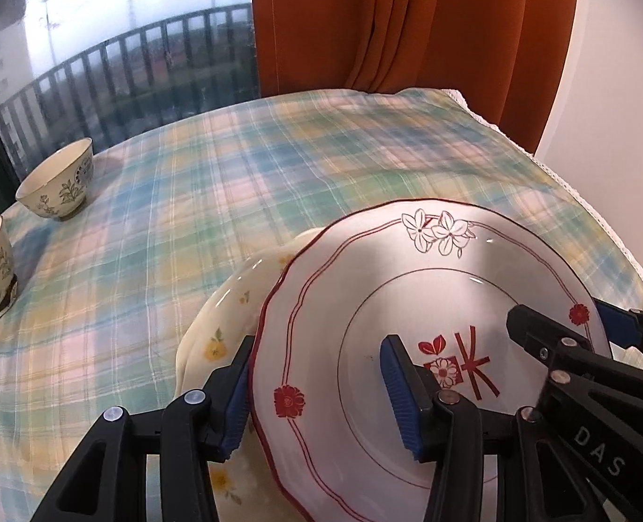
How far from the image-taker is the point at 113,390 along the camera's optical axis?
0.460 ft

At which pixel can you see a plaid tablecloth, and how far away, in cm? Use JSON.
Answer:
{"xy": [294, 164], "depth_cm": 30.4}

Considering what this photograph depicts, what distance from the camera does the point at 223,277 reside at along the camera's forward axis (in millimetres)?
203

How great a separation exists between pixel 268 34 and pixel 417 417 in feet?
1.74

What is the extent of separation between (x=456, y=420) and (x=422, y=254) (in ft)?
0.32

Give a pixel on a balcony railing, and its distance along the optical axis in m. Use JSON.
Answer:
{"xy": [130, 61], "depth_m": 0.388}

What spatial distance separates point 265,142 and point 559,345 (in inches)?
14.18

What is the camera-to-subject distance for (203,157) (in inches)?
12.69

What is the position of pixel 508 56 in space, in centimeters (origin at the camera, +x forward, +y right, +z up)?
(37.7, 37.5, 41.4)

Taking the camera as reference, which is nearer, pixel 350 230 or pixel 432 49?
pixel 350 230

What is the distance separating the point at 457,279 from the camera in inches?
5.62

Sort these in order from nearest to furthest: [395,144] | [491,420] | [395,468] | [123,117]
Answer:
[491,420], [395,468], [395,144], [123,117]

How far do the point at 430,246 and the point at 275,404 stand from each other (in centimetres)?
10.9

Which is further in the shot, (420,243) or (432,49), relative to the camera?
(432,49)

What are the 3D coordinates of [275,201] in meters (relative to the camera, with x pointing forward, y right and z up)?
(0.261, -0.043, 0.055)

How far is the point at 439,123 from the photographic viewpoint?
0.41 m

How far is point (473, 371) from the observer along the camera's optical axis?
0.380 feet

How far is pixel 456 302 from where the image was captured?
0.448 ft

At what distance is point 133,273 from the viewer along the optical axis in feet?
0.67

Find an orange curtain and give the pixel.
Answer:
(412, 10)
